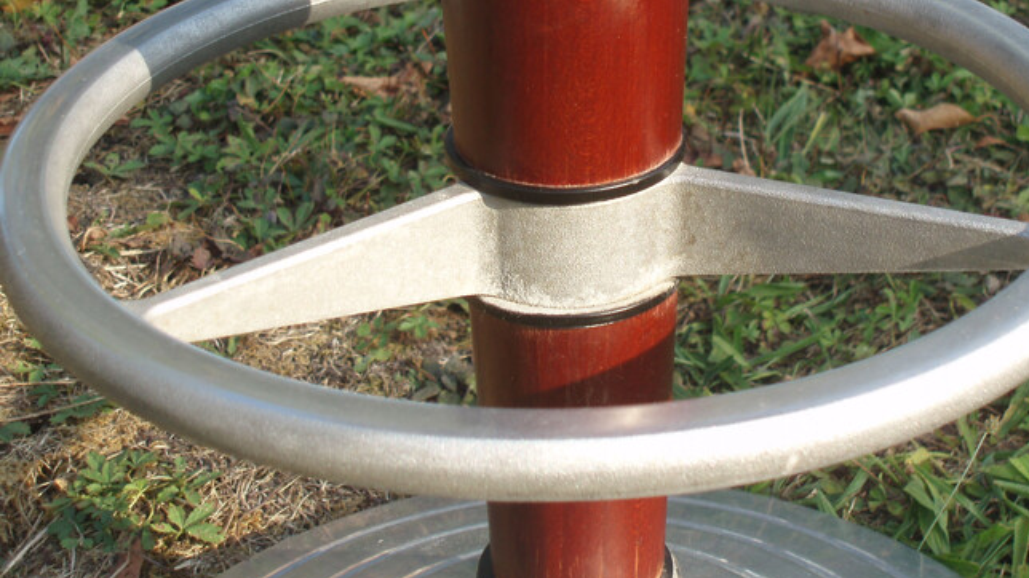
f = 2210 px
Question: Check the length of the black rubber ring at 553,192.
Answer: About 70 mm, I think.

